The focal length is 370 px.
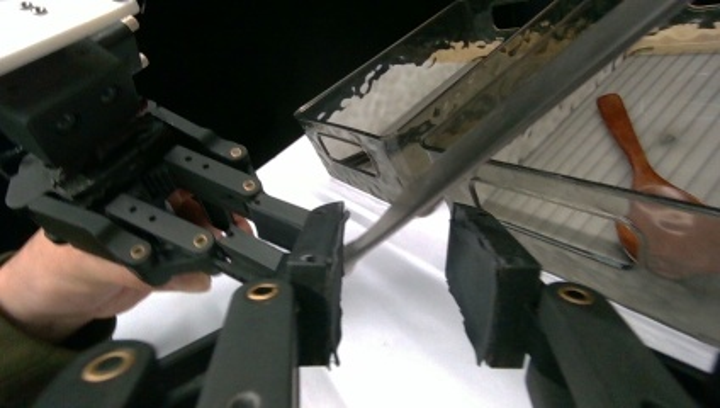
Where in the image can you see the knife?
(510,109)

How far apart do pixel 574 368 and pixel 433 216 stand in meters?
0.230

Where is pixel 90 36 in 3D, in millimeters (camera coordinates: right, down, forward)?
(-102, -64, 139)

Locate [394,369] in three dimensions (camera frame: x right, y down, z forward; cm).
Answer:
(1.9, 9.2, 20.3)

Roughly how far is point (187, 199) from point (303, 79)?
2.953ft

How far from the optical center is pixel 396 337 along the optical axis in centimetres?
21.8

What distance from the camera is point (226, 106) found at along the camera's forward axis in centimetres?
92.3

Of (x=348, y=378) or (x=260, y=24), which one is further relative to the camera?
(x=260, y=24)

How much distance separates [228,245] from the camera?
0.450ft

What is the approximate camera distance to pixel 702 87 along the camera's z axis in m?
0.259

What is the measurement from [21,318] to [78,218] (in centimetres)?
11.2

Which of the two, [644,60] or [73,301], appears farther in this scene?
[644,60]

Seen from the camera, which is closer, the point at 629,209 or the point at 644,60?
the point at 629,209

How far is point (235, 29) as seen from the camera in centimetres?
88.7

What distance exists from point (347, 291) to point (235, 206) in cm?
12.8

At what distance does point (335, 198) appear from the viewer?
0.365m

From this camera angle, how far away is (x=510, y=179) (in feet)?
0.566

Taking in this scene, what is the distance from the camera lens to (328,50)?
40.73 inches
